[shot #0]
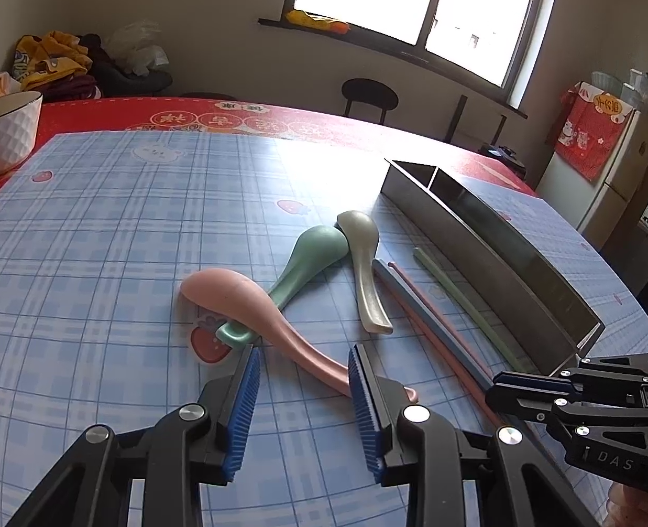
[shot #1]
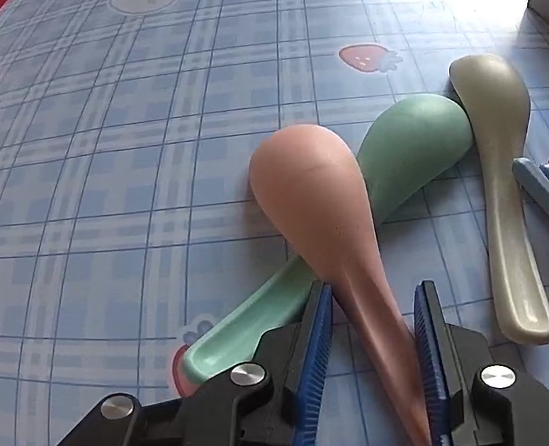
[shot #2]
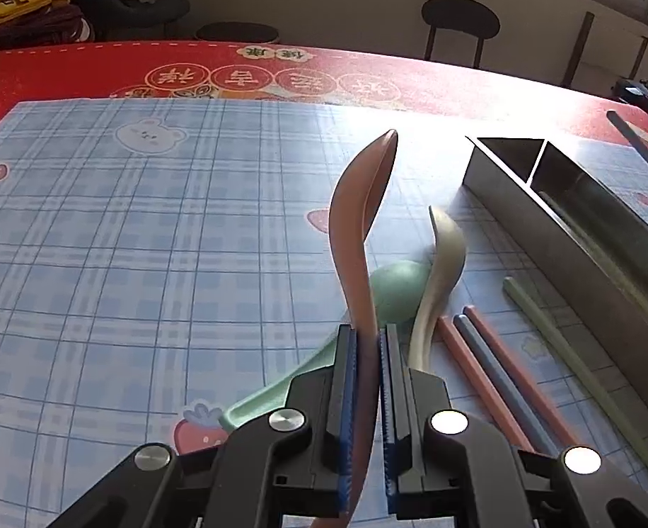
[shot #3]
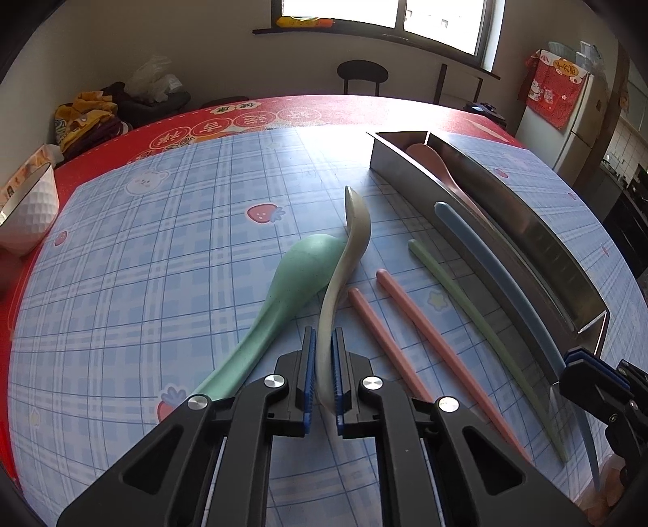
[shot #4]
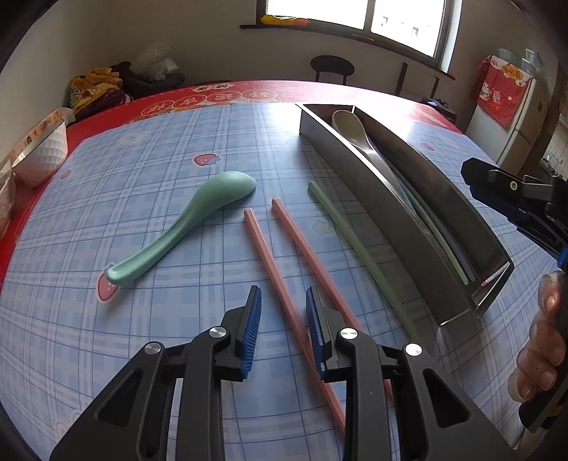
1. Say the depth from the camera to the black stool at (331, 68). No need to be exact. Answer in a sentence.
The range from the camera to the black stool at (331, 68) is 925 mm.
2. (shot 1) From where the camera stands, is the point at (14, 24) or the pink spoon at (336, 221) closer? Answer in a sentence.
Between the point at (14, 24) and the pink spoon at (336, 221), the one closer to the camera is the pink spoon at (336, 221).
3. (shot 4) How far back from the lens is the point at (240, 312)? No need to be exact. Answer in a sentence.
The depth of the point at (240, 312) is 99 mm.
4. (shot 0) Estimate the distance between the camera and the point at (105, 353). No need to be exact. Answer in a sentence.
The point at (105, 353) appears at a camera distance of 134 mm.
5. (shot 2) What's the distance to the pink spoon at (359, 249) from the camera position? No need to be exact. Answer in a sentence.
The pink spoon at (359, 249) has a depth from the camera of 133 mm.
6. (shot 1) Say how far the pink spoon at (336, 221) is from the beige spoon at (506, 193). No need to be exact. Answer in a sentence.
The direct distance between the pink spoon at (336, 221) and the beige spoon at (506, 193) works out to 65 mm.
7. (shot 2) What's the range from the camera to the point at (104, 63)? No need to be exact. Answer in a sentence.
The camera sees the point at (104, 63) at a depth of 445 mm.
